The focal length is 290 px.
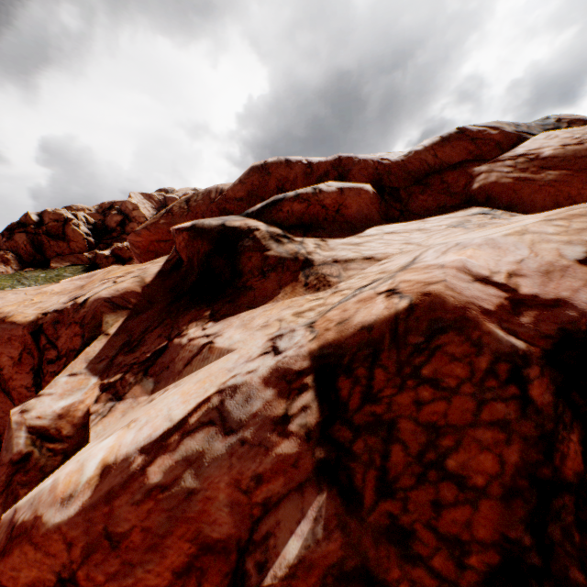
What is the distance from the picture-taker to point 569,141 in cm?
1486

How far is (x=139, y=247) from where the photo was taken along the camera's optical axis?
2362 centimetres

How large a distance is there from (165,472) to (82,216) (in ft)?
255

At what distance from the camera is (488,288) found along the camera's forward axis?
5234 mm

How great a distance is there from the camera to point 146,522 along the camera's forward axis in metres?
4.63

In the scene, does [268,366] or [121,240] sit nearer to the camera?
[268,366]

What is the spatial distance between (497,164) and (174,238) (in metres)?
17.2

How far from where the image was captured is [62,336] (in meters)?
14.0

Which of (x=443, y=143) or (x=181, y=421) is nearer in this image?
(x=181, y=421)

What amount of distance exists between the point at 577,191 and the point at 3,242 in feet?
265

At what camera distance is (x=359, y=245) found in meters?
11.9

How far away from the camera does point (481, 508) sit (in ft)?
12.2

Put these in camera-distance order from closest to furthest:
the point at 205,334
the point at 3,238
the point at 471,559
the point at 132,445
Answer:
1. the point at 471,559
2. the point at 132,445
3. the point at 205,334
4. the point at 3,238

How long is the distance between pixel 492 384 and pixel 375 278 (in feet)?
14.0

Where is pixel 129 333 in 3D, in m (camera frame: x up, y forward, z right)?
(-1.72, 12.62, -7.04)

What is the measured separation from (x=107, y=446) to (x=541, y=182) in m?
19.0

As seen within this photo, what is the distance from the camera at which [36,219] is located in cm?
5925

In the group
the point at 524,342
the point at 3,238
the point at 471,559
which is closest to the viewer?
the point at 471,559

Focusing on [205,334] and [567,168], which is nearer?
[205,334]

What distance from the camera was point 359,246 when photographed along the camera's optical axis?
38.7 feet

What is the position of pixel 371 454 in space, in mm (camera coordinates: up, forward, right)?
(-2528, 4609, 1217)

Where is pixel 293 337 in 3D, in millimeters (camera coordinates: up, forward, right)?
(-1070, 7207, 11)

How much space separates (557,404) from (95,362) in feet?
44.0
